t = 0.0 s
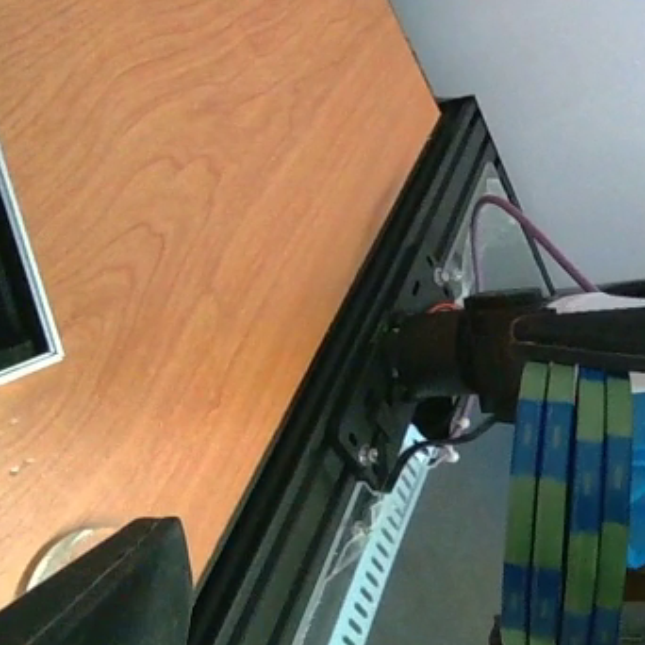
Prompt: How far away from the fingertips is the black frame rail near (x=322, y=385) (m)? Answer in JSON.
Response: {"result_m": 0.393}

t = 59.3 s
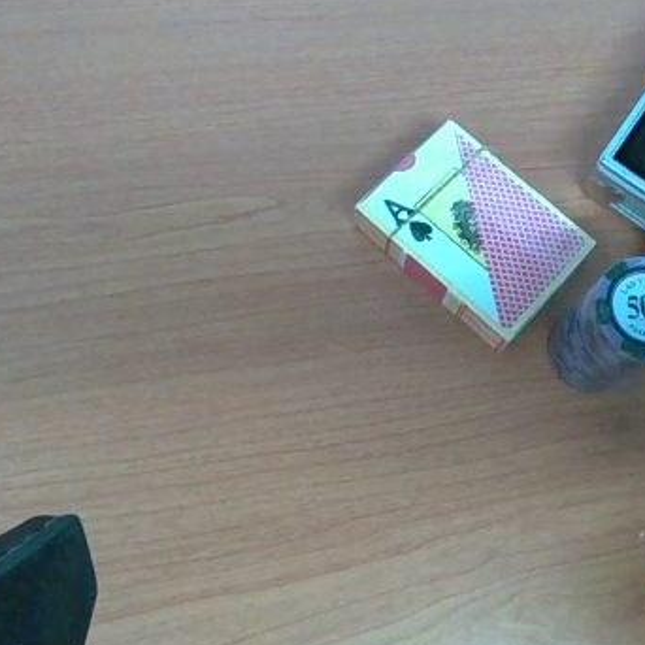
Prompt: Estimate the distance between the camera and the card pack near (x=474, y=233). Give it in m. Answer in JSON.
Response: {"result_m": 0.329}

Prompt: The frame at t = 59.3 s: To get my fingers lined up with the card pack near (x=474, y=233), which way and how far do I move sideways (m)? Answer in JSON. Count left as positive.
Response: {"left_m": -0.021}

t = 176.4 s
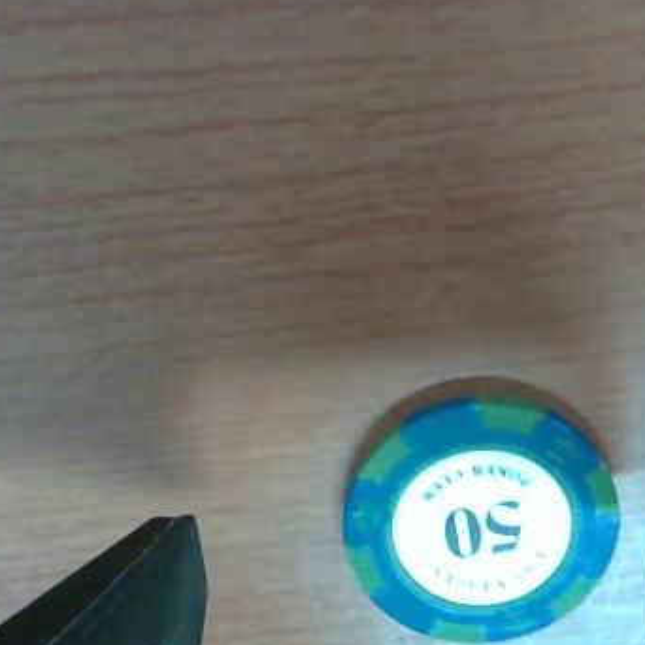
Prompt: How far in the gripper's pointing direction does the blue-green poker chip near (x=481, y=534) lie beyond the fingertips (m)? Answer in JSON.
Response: {"result_m": 0.010}

